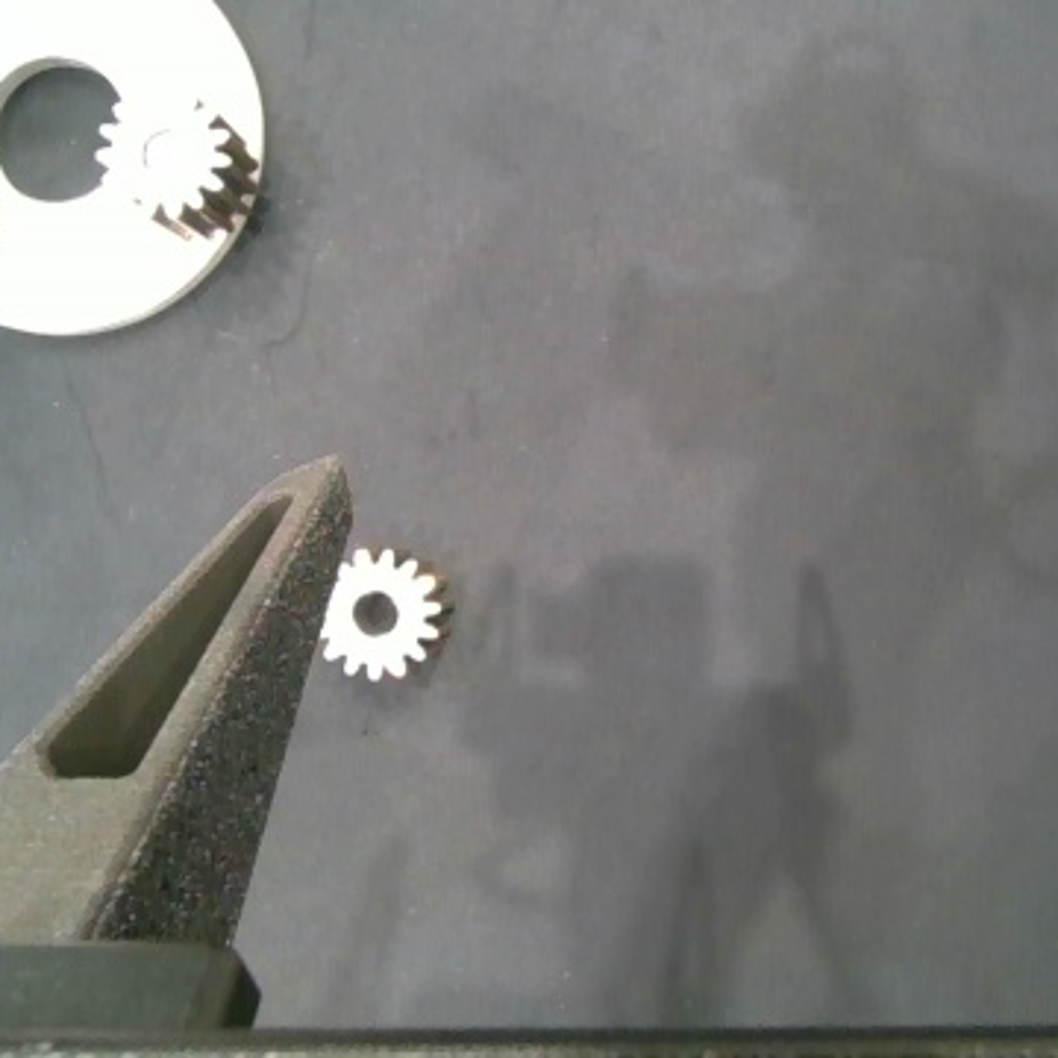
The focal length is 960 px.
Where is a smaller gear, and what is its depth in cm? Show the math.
Pixel: (386, 615)
Endpoints: (370, 680), (399, 563)
Size in the image = √((399 - 370)² + (680 - 563)²) = 121 px
Real size ≈ 3.8 cm
Depth = focal length · real size / size in the image = 960 · 3.8 / 121 = 30.1 cm
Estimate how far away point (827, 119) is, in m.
0.329
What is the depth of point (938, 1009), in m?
0.325
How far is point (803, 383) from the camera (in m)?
0.328
